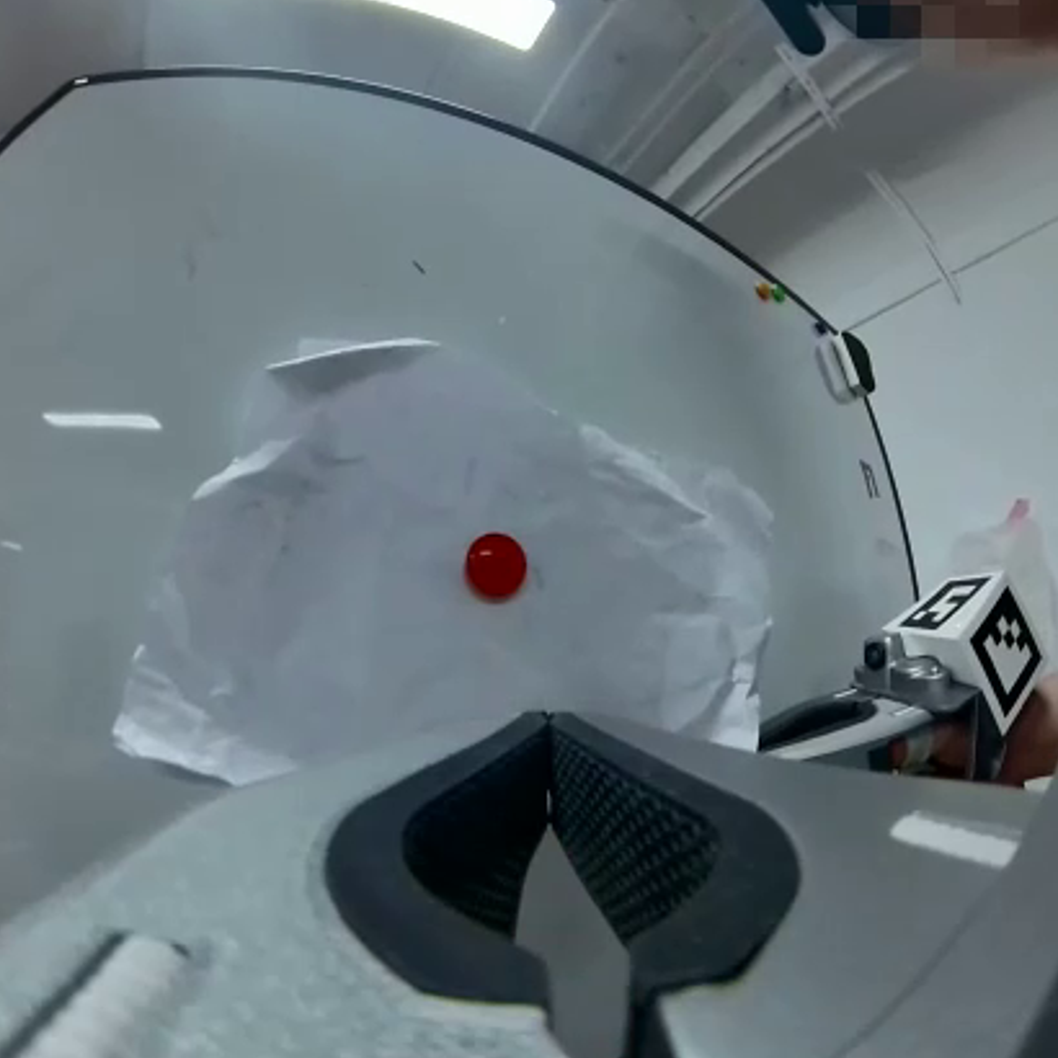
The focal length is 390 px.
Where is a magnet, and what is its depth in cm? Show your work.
Position in the image: (494, 561)
Opposite edges: (496, 532), (496, 599)
Apparent size = 599 - 532 = 67 px
Real size ≈ 3.1 cm
Distance from the camera = focal length * real size / apparent size = 390 * 3.1 / 67 = 18.0 cm
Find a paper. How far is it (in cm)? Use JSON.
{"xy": [367, 594], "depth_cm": 15.1}
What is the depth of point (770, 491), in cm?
31.9
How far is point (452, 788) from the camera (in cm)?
6.3
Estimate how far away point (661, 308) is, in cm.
31.7
